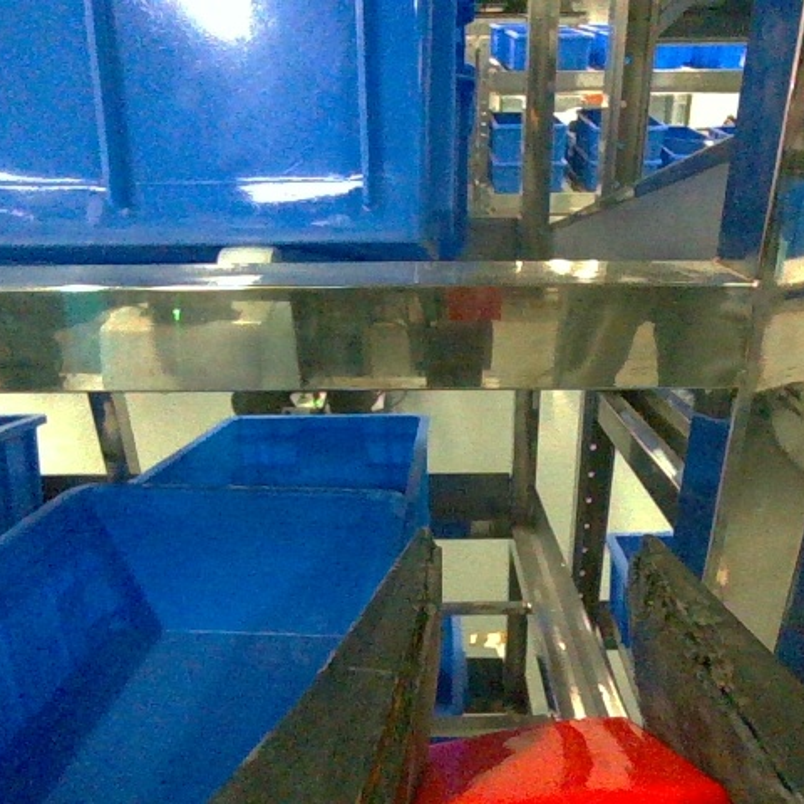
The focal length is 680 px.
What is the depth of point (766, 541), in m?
0.265
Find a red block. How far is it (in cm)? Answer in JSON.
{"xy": [570, 767], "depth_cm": 7.2}
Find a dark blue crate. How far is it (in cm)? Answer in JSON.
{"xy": [153, 620], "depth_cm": 69.0}
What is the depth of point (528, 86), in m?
0.861
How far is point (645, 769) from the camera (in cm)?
7.3
